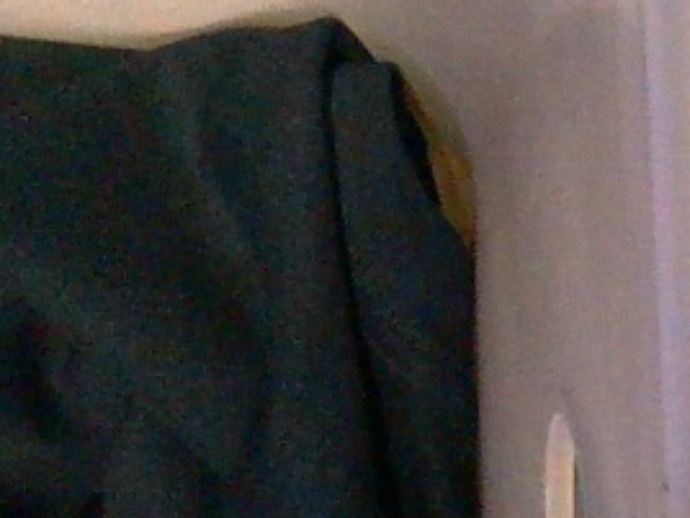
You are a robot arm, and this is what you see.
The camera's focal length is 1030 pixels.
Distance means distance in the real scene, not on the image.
Measure the straight-line distance from the spot at (6, 323) to the spot at (81, 498).
Just about 3.9 centimeters.
Measure the straight-line distance from the spot at (279, 207) to the spot at (83, 63).
Just about 6.1 centimeters.
Measure the straight-line distance from the spot at (271, 310) to the spot at (420, 163).
Just about 3.9 centimeters.
How far does the camera sit from the spot at (81, 498)?
It's roughly 21.9 centimeters from the lens.
Compute the depth of the spot at (83, 63) in camera coordinates.
I'd estimate 22.8 centimeters.
The spot at (6, 323) is how far from the camera?
It's roughly 21.6 centimeters from the lens.
